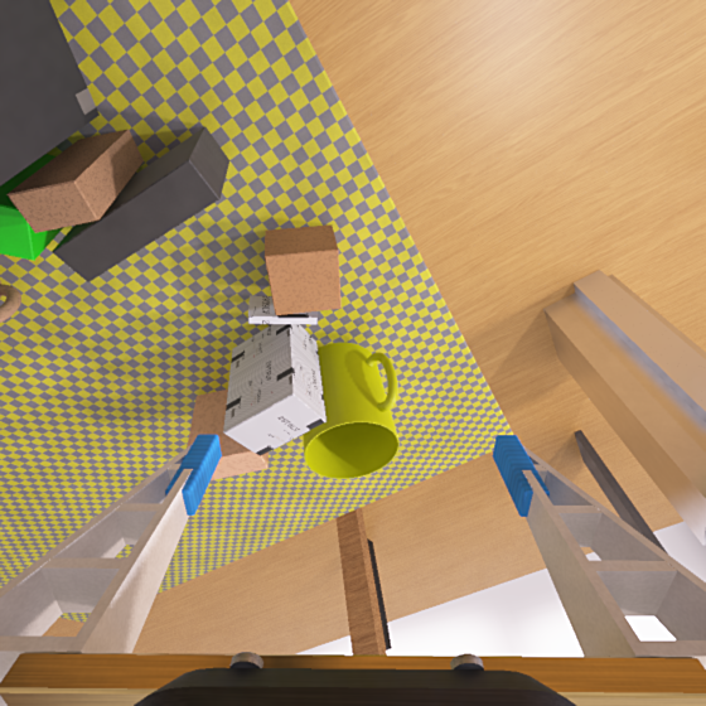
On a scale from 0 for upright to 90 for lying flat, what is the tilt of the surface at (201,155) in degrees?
0 deg.
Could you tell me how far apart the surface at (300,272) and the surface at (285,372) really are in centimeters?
9.0 centimeters.
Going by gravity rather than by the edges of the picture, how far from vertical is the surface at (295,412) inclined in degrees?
90 deg.
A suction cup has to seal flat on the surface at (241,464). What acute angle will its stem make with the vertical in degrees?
0 deg.
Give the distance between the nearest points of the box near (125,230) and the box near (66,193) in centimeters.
0.4 centimeters.
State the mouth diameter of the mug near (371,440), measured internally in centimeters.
9.5 centimeters.
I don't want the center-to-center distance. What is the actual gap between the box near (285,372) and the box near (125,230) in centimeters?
15.0 centimeters.
